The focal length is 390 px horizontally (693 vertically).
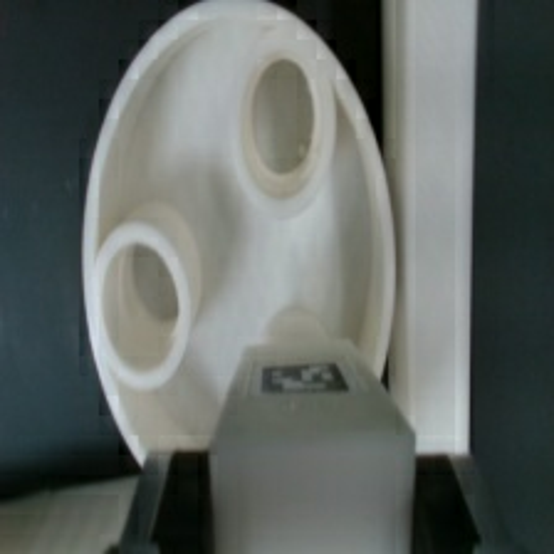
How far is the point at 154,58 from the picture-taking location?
12.2 cm

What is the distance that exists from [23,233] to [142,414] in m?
0.07

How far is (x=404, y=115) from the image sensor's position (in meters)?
0.12

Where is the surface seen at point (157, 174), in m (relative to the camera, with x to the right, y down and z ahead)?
(-0.046, -0.021, 0.146)

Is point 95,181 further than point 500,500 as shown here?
No

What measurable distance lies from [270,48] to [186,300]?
0.184ft

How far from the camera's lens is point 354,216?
14.5cm

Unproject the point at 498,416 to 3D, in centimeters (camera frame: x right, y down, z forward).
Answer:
(9.3, 3.5, 16.8)

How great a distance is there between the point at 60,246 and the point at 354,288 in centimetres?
11.8

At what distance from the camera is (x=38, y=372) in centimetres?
16.8

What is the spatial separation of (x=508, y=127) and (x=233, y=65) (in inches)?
4.09

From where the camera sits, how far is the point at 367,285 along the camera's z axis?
0.476ft

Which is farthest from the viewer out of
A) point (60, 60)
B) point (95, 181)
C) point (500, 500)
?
point (500, 500)

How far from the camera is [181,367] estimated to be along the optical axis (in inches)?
6.17

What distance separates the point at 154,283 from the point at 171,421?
1.20 inches

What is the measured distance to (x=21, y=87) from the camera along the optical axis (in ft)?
0.49

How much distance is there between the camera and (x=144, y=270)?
0.483 ft

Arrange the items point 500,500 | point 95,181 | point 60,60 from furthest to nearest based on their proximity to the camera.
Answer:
point 500,500 → point 60,60 → point 95,181

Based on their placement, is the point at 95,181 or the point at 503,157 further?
the point at 503,157

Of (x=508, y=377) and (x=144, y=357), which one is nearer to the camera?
(x=144, y=357)

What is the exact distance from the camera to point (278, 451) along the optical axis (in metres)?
0.07

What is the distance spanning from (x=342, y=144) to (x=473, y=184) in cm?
5.4

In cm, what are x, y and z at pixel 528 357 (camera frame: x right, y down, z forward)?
(10.3, 2.0, 16.3)
